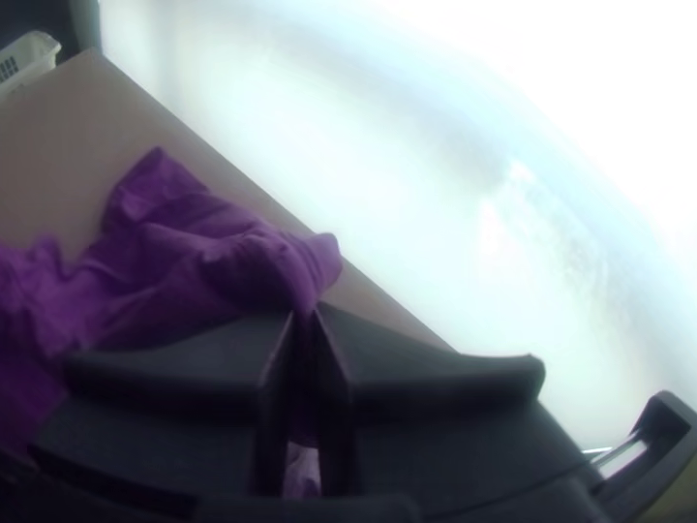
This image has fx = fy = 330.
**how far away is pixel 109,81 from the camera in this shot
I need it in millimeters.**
423 millimetres

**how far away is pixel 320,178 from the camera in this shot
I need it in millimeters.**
542 millimetres

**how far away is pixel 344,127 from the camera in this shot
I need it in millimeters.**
461 millimetres

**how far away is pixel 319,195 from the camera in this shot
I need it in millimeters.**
554 millimetres

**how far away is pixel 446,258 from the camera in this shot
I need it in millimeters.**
484 millimetres

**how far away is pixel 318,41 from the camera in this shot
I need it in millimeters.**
381 millimetres

